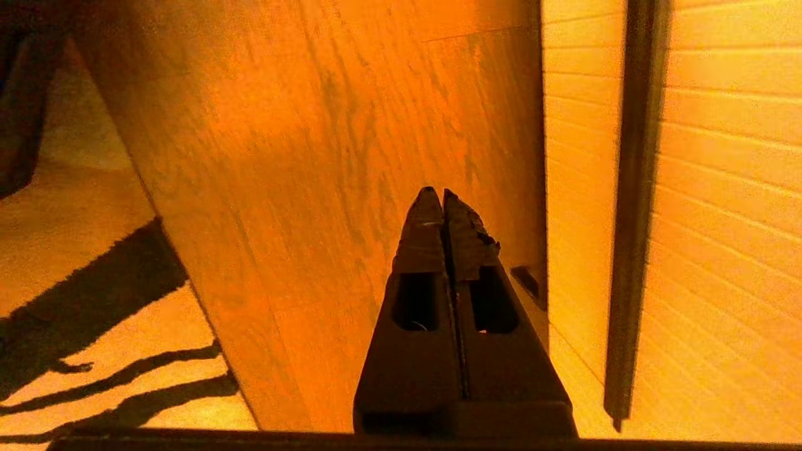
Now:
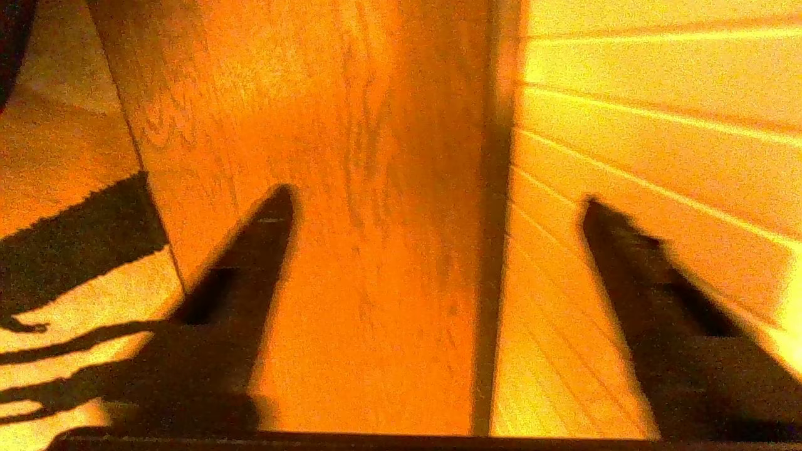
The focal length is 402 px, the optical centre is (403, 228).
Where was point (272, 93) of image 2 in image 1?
[264, 131]
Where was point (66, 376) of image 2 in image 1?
[113, 407]
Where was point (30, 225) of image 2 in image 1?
[66, 277]
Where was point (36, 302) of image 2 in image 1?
[79, 344]
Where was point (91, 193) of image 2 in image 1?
[115, 242]
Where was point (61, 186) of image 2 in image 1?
[88, 239]
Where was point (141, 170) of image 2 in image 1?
[157, 216]
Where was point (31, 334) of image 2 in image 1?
[78, 373]
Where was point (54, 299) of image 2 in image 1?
[94, 340]
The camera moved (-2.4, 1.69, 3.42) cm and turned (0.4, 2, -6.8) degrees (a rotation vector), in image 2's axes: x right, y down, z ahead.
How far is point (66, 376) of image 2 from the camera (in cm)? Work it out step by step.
Same point in image 1: (113, 407)
Lens distortion: small
Corrected for the turn = (113, 407) rotated by (-0.4, -2, 6.8) degrees = (70, 378)
Shift in x = 70 - 66 = 4 px, too small to triangulate
Depth by eye ~ 50.2 cm
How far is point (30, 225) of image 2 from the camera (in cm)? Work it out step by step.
Same point in image 1: (66, 277)
Lens distortion: too large to triangulate
Depth by eye ~ 43.1 cm
